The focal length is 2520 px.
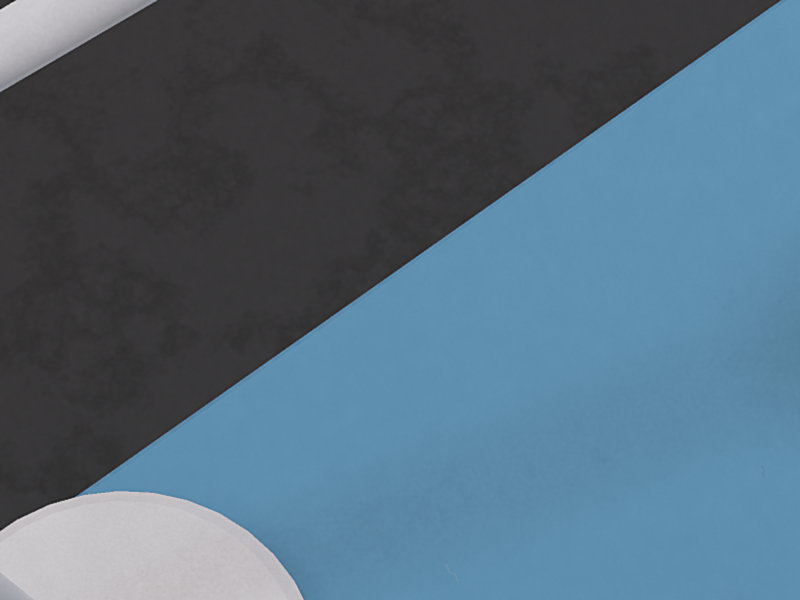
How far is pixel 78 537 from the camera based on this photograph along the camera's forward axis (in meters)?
0.766

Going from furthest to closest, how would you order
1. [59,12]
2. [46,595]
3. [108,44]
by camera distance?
[108,44] → [46,595] → [59,12]

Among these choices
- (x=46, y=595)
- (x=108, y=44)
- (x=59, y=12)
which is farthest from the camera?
(x=108, y=44)

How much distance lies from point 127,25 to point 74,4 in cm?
143.5

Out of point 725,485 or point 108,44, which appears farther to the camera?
point 108,44

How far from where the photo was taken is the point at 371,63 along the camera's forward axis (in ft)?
5.990

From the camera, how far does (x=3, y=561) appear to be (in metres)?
0.763

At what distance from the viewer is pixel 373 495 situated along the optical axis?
79.1cm

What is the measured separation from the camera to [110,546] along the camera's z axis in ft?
2.511

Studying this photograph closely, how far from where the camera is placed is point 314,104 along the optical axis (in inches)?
71.33

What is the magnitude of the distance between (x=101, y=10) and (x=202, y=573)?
365mm

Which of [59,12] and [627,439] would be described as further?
[627,439]

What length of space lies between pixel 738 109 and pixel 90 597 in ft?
0.896

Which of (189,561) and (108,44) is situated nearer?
(189,561)

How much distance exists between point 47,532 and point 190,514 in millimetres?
44

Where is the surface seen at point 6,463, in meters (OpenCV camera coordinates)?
(-0.265, 0.110, 1.697)

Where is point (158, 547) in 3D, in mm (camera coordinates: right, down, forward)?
(-73, 75, 765)

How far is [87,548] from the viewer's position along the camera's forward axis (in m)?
0.765

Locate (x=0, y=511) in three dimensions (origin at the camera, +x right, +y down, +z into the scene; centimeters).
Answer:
(-26.7, 14.1, 168.2)

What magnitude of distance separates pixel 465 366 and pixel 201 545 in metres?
0.107

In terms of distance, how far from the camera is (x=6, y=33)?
42.3cm

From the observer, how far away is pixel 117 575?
0.761 m

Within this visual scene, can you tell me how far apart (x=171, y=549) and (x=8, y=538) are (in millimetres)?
50
